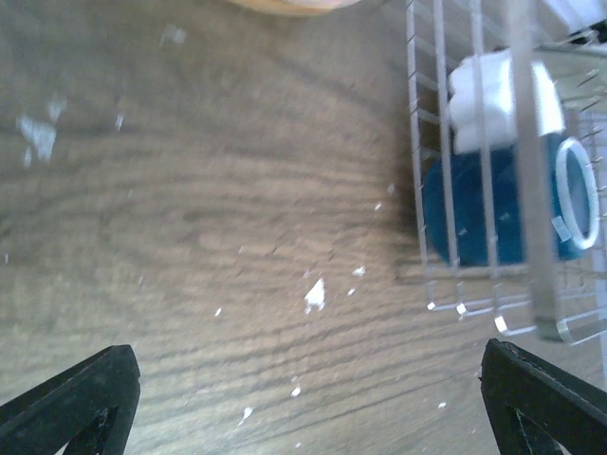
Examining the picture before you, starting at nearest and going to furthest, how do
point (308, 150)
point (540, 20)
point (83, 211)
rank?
point (83, 211), point (308, 150), point (540, 20)

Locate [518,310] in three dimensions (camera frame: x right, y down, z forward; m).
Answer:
(0.242, 0.092, 0.423)

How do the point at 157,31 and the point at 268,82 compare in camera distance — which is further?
the point at 268,82

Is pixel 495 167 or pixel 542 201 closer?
pixel 542 201

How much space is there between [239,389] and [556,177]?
0.21 meters

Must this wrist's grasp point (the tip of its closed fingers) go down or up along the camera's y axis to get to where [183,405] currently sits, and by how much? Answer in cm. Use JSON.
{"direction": "down", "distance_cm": 4.9}

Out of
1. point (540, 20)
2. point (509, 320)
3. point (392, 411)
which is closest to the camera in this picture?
point (392, 411)

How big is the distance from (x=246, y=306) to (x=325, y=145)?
12.1 centimetres

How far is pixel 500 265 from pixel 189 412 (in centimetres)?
21.4

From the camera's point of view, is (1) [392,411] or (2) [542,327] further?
(1) [392,411]

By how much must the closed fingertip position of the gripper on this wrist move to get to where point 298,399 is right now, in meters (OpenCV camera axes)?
(-0.006, 0.065, 0.124)

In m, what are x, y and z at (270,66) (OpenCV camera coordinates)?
(-0.023, -0.102, 0.230)

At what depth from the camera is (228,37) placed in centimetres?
21.3

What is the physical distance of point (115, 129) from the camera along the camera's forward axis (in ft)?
0.56

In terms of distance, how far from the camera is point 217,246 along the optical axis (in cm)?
19.7

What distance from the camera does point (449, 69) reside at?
372 millimetres

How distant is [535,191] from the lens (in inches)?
7.79

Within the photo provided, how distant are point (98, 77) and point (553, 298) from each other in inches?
9.72

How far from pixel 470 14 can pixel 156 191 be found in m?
0.41

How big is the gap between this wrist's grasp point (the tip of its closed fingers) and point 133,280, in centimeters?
10.9

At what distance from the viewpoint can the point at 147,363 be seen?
169 millimetres

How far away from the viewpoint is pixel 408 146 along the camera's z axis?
31.6cm

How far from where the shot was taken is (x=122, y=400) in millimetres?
87

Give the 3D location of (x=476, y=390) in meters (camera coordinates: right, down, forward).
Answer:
(0.160, 0.151, 0.348)

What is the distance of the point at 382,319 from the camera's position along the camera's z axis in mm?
273

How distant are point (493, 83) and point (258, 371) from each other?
0.28 metres

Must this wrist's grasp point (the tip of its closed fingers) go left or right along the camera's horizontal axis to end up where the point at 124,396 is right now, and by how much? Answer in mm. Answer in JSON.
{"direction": "left", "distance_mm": 44}
